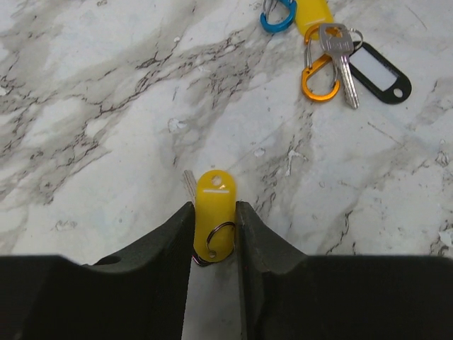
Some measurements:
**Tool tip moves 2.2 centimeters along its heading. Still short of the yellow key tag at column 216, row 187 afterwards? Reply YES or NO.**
NO.

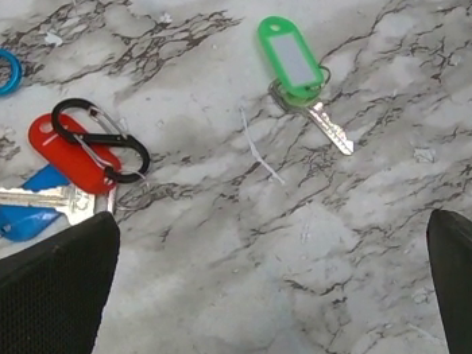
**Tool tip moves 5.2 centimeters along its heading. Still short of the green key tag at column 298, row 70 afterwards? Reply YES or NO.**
YES.

